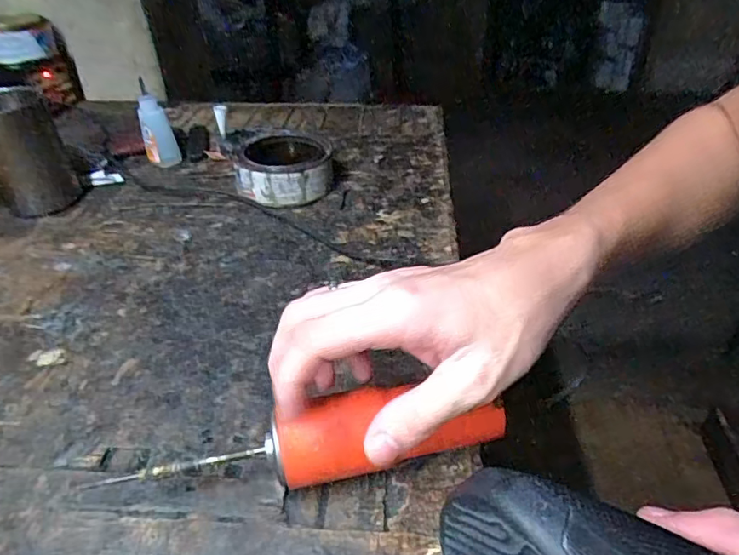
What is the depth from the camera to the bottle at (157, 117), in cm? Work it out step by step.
Edge pixels: (138, 77), (171, 166)
True size across the view ~ 11.1 cm
Size in pixels = sqrt((171 - 138)**2 + (166 - 77)**2) = 95 px
Focal length ~ 520 px
Distance = focal length * true size / size in pixels = 520 * 11.1 / 95 = 60.8 cm
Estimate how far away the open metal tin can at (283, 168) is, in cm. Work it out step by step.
Edge pixels: (233, 167), (333, 167)
True size across the view ~ 11.0 cm
Size in pixels = 333 - 233 = 100 px
Distance = focal length * true size / size in pixels = 520 * 11.0 / 100 = 57.2 cm
